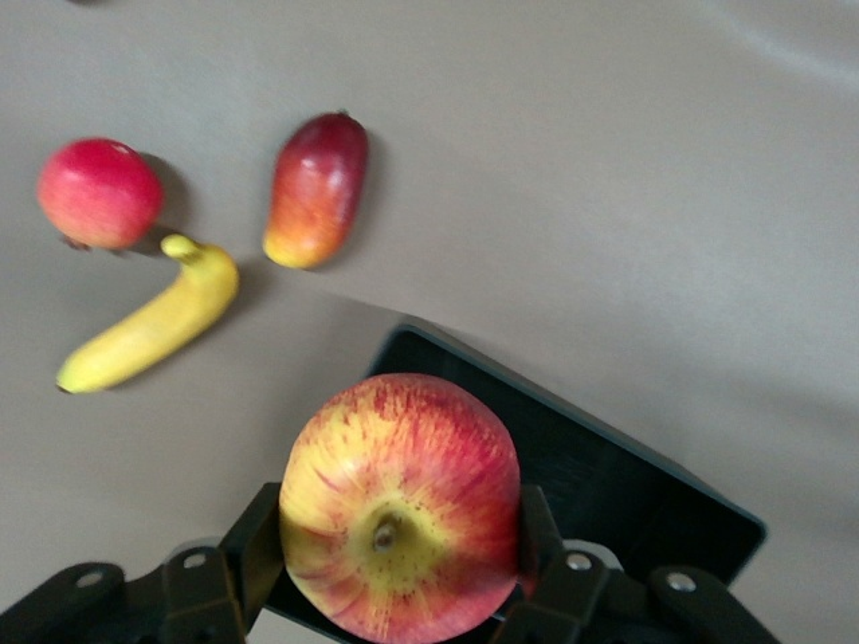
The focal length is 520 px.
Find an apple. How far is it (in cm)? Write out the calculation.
Location: (400, 505)
Endpoints: (279, 508), (518, 508)
Apparent size = 518 - 279 = 239 px
True size: about 6.5 cm
Depth = focal length * true size / apparent size = 520 * 6.5 / 239 = 14.1 cm
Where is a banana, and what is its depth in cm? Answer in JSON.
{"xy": [152, 326], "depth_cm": 40.7}
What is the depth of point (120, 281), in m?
0.437
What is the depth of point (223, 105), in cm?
41.1
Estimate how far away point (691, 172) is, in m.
0.424
